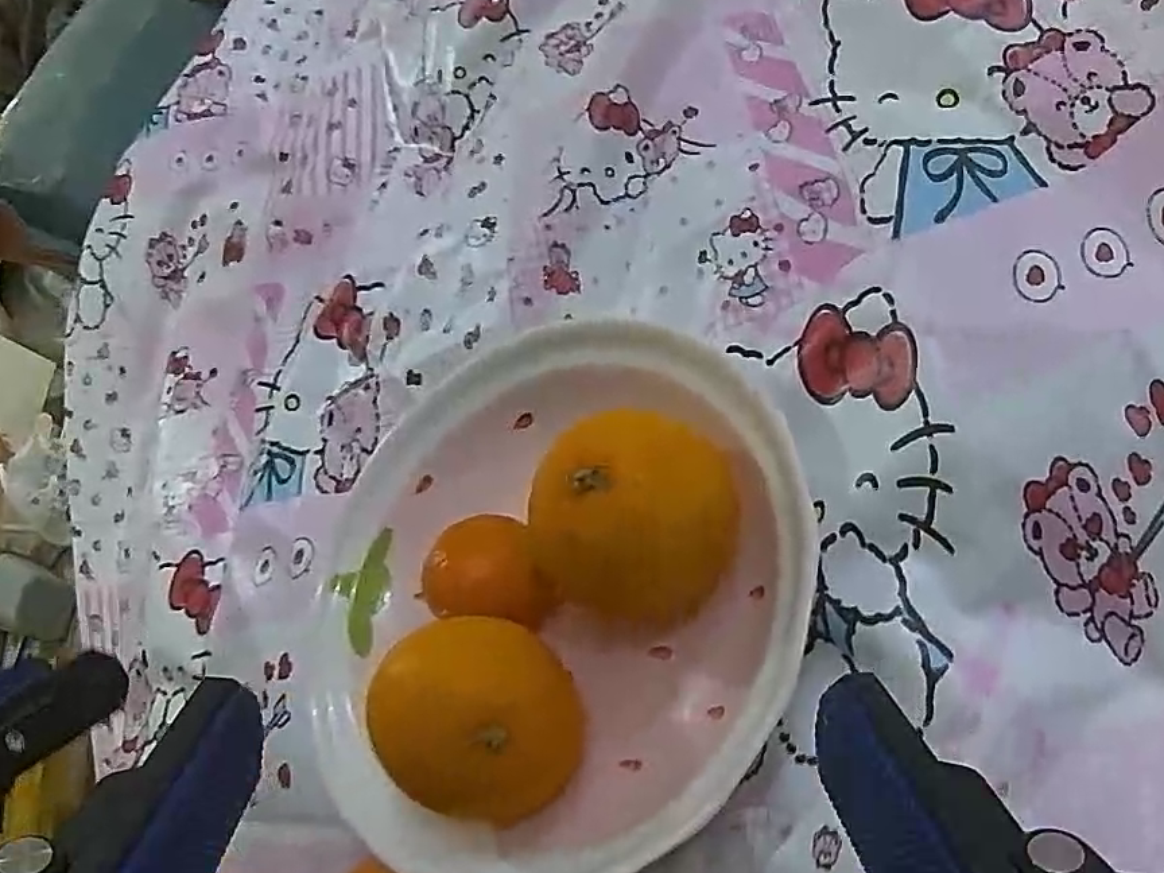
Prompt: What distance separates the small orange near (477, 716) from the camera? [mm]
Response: 221 mm or so.

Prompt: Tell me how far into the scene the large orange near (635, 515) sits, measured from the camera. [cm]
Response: 22.3 cm, roughly.

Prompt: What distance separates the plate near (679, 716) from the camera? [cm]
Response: Around 23.7 cm.

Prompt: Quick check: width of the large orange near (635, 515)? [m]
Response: About 0.061 m, judging by the image.

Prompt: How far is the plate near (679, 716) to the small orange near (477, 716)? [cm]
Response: Around 6.1 cm.

